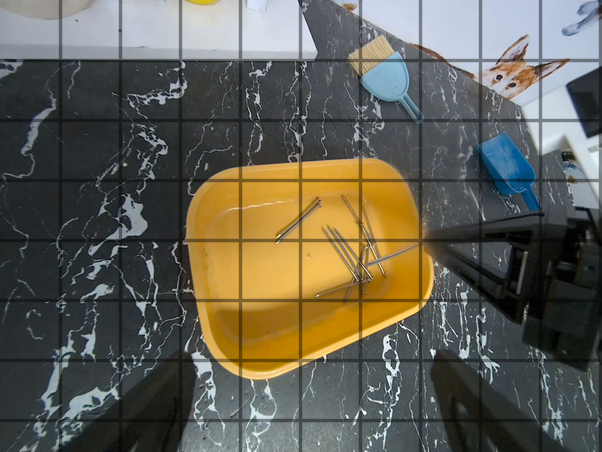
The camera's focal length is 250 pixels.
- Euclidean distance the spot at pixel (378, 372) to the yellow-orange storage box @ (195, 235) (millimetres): 247
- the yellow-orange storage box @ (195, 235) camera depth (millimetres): 202
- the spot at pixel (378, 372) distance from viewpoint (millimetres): 293
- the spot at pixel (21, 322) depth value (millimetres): 203
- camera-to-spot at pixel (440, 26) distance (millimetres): 464
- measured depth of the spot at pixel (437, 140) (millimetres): 433
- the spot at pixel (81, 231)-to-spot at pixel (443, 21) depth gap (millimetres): 226
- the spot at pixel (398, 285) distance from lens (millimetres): 307
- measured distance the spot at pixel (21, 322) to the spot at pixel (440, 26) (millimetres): 695
